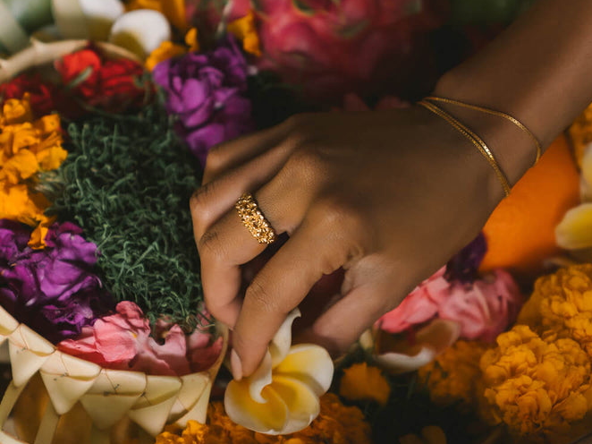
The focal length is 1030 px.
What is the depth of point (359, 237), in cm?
40.5
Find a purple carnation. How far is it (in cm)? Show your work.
Position in the image: (207, 96)
Opposite edges: (205, 53), (205, 163)
Apparent size = 163 - 53 = 110 px
Real size ≈ 5.2 cm
Distance = focal length · real size / apparent size = 1030 · 5.2 / 110 = 48.7 cm
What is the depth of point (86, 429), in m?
0.459
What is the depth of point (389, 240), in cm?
41.1
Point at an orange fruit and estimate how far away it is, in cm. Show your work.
Position in the image: (533, 212)
Opposite edges: (500, 268), (570, 148)
Apparent size = √((570 - 500)² + (268 - 148)²) = 139 px
Real size ≈ 7.0 cm
Distance = focal length · real size / apparent size = 1030 · 7.0 / 139 = 51.9 cm
